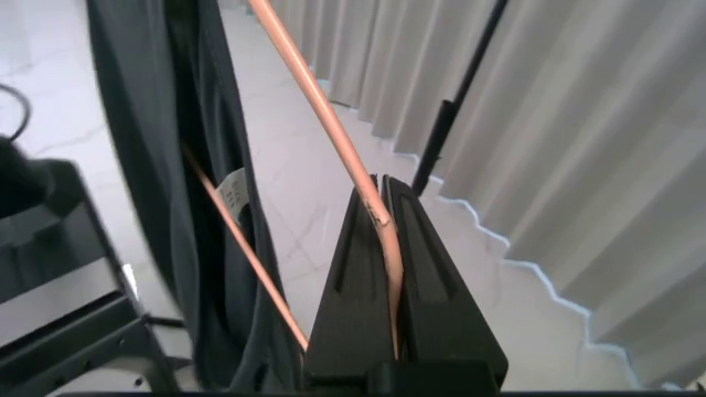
Input: Which sits in front relative to the camera, the spot at pixel [601, 20] or the spot at pixel [537, 274]?
A: the spot at pixel [537, 274]
B: the spot at pixel [601, 20]
Output: B
Input: Let me know the depth of the spot at pixel [92, 159].
A: 89 cm
B: 55 cm
C: 146 cm
D: 33 cm
Output: C
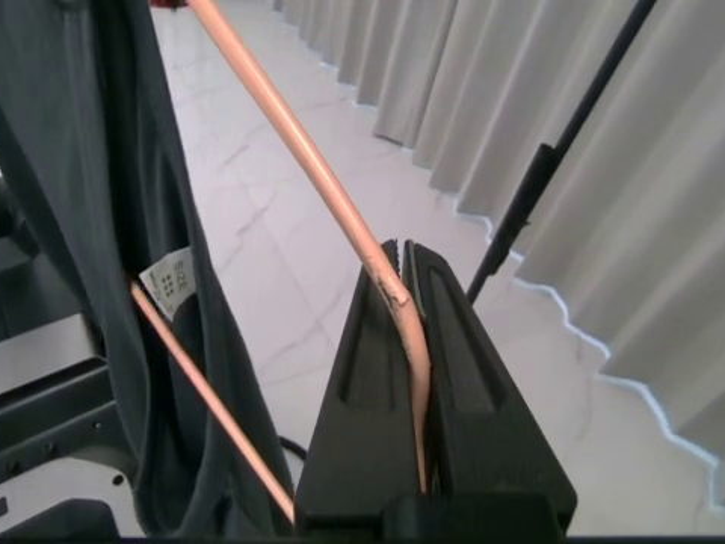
Input: Which sits in front relative to the camera, the spot at pixel [249, 30] or the spot at pixel [212, 209]?
A: the spot at pixel [249, 30]
B: the spot at pixel [212, 209]
Output: B
Input: Let me know the depth of the spot at pixel [576, 337].
A: 156 cm
B: 81 cm
C: 42 cm
D: 22 cm
Output: A
